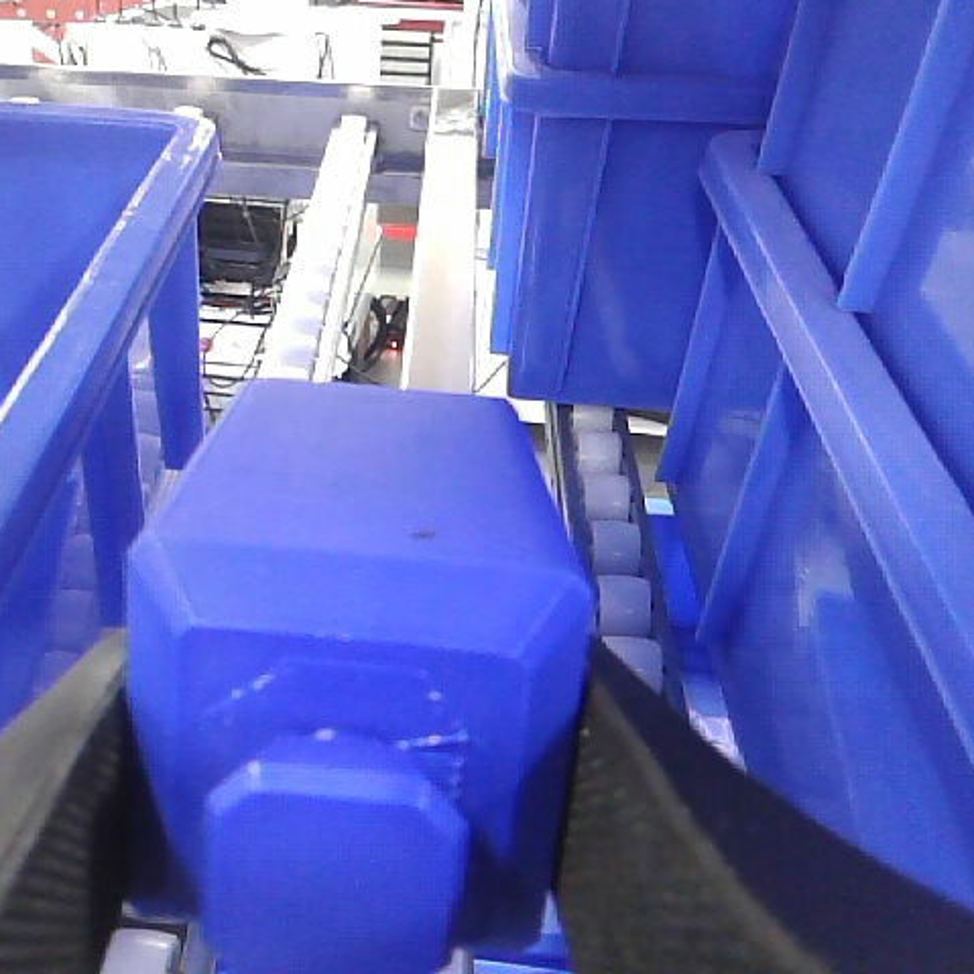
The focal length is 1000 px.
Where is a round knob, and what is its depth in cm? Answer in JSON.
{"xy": [358, 649], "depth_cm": 8.9}
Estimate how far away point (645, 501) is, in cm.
50.6
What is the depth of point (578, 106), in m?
0.44
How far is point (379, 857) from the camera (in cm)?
8.5
